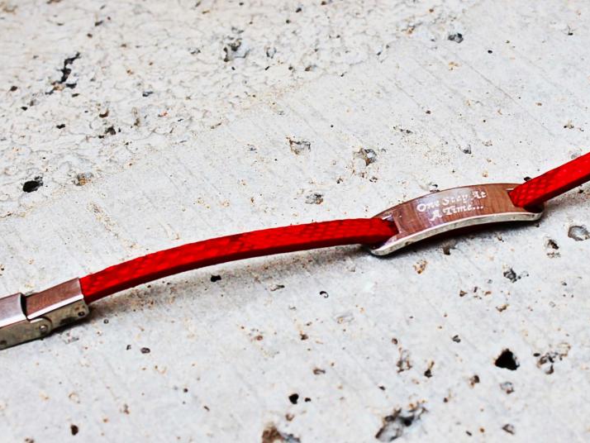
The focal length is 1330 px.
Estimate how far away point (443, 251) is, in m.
0.28
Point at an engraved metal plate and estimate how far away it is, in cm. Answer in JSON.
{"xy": [450, 213], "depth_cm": 28.3}
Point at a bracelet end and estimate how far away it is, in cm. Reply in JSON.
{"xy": [29, 314], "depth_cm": 26.5}
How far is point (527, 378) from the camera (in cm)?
26.5
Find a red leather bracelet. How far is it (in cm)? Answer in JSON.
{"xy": [380, 227], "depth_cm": 28.1}
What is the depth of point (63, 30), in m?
0.34
